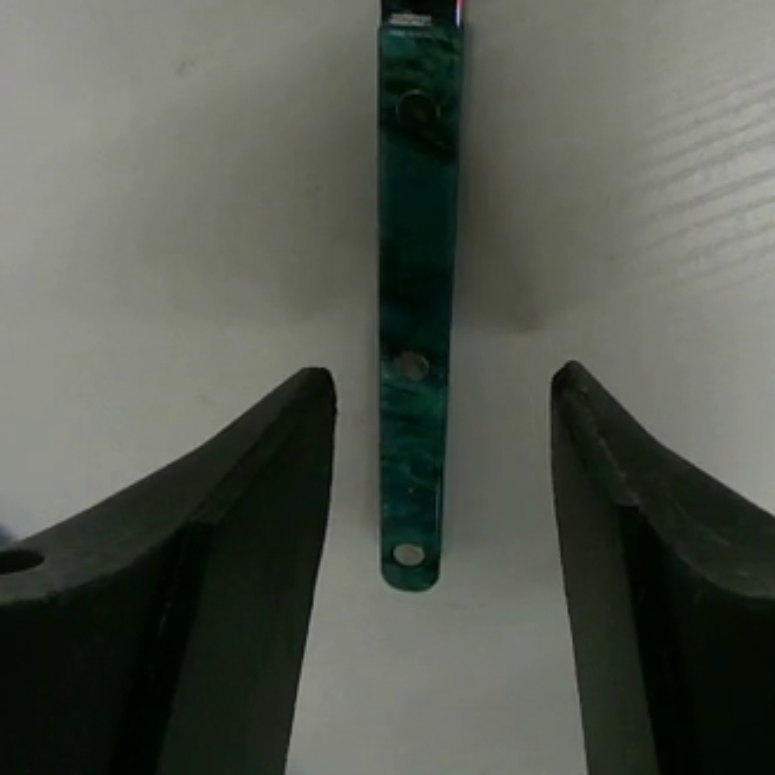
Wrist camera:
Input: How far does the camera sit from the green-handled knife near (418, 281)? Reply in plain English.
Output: Maybe 153 mm.
